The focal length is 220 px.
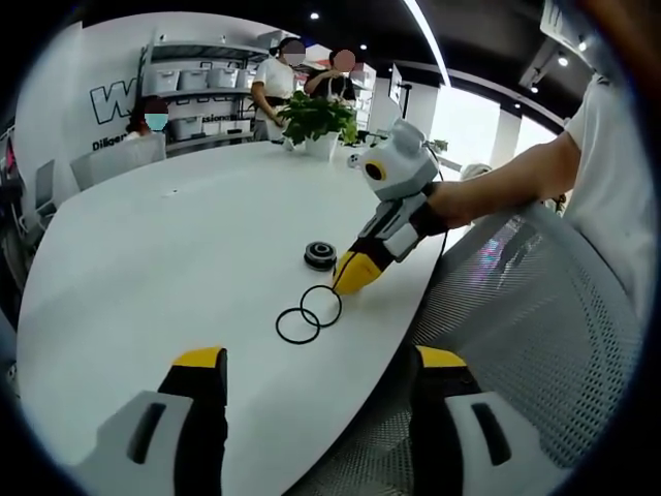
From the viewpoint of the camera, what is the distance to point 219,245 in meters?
0.297

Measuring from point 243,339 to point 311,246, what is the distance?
15.2cm

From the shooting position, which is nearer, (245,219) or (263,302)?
(263,302)

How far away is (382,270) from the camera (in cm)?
20.8

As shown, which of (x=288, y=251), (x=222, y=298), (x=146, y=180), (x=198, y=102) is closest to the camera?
(x=222, y=298)

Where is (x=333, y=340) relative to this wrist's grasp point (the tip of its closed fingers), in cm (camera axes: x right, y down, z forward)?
(0.3, 2.7, 8.4)

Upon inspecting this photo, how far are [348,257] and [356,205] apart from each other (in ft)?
0.929

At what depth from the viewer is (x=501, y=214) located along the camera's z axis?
0.256m

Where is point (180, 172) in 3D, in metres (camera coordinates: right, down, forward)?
(-0.516, -0.282, 0.603)

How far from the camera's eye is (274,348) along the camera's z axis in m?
0.183

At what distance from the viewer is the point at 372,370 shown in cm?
17.6

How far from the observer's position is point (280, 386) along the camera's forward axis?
15.3 centimetres

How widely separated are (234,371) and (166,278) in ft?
0.527

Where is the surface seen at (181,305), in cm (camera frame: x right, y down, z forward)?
(-16.2, 6.0, 19.9)

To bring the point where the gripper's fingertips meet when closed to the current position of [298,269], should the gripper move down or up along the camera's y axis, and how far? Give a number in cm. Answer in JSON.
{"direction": "up", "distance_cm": 3.6}

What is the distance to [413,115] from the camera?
4.496 meters

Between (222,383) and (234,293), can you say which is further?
(234,293)

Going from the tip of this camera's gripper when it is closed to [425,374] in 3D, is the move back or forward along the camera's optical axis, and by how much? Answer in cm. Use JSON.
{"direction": "back", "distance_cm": 3.9}

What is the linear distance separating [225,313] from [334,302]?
0.120m

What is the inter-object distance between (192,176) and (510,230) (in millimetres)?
791

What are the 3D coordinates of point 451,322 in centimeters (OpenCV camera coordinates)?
(16.1, 9.1, 23.6)

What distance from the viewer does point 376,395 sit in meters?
0.160

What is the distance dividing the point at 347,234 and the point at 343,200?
0.155 meters

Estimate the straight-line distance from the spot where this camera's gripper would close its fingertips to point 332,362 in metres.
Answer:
0.076

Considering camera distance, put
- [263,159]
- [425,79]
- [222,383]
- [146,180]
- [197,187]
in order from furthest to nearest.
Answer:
[425,79]
[263,159]
[146,180]
[197,187]
[222,383]

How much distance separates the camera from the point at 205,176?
1.856 feet

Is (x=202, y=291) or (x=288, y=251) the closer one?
(x=202, y=291)
